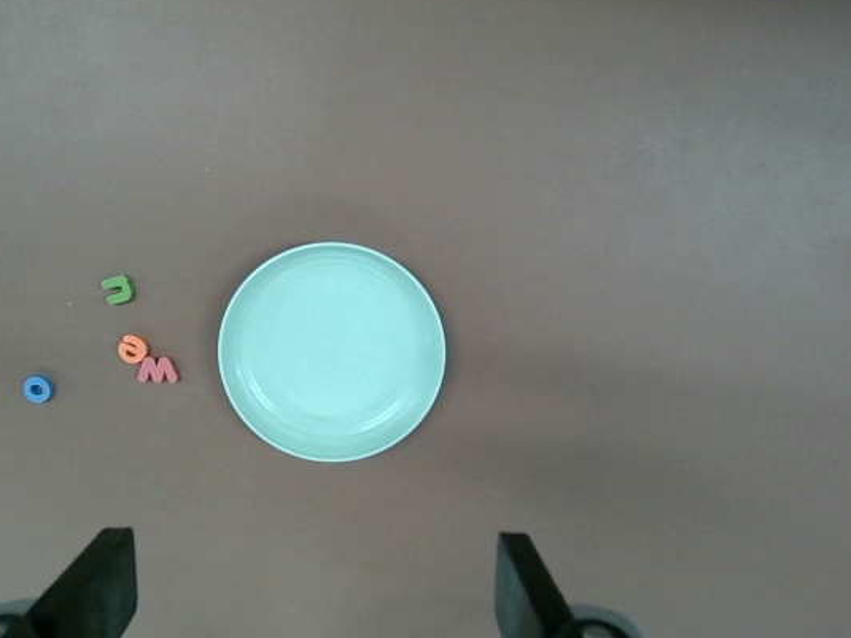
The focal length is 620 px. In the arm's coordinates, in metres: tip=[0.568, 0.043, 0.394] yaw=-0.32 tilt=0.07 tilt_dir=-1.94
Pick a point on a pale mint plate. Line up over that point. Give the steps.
Pale mint plate: pixel (331, 352)
Spot straight below the gripper: (346, 308)
Offset right in the picture ≈ -0.014 m
Offset up in the picture ≈ -0.041 m
Picture right, in the arm's axes = (cos(yaw), sin(yaw)) = (cos(-0.32), sin(-0.32)) = (0.949, -0.315)
Picture up, in the arm's axes = (-sin(yaw), cos(yaw)) = (0.315, 0.949)
Move = offset right * picture right + offset up * picture up = -0.014 * (0.949, -0.315) + (-0.041) * (0.315, 0.949) = (-0.026, -0.034) m
Goal = tip + move = (0.568, 0.043) + (-0.026, -0.034) = (0.542, 0.009) m
Length of the move = sqrt((-0.026)^2 + (-0.034)^2) = 0.043 m
Lined up before moving (within 0.02 m)? 0.043 >= 0.02, so no
